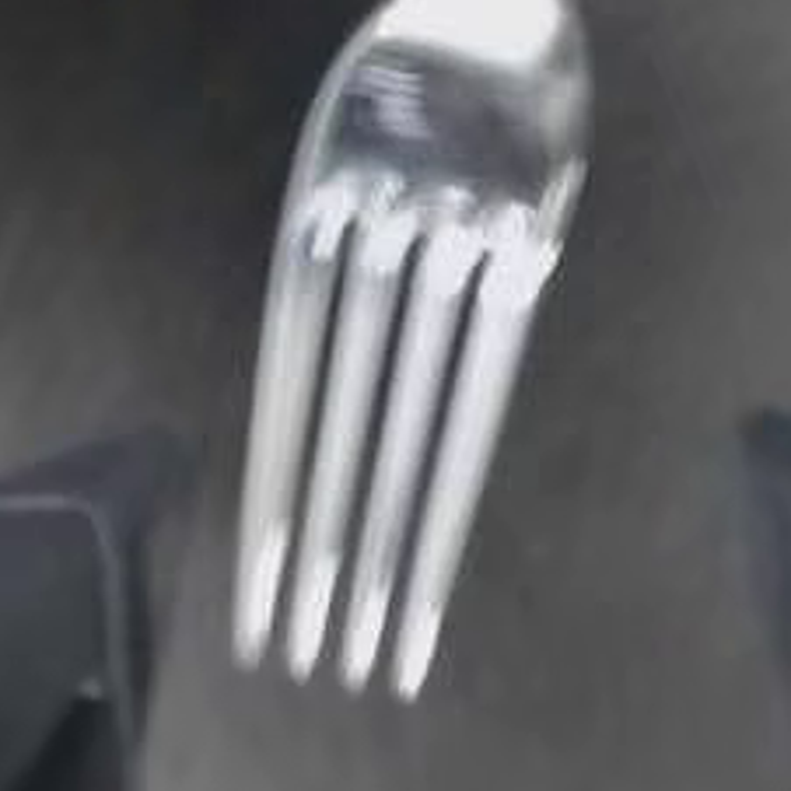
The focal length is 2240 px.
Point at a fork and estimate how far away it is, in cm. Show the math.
Position in the image: (439, 166)
Edge pixels: (339, 59), (584, 130)
Apparent size = sqrt((584 - 339)^2 + (130 - 59)^2) = 255 px
Real size: about 2.5 cm
Distance = focal length * real size / apparent size = 2240 * 2.5 / 255 = 22.0 cm
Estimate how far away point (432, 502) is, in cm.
23.2
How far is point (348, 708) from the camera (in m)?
0.241
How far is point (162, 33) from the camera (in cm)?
21.0
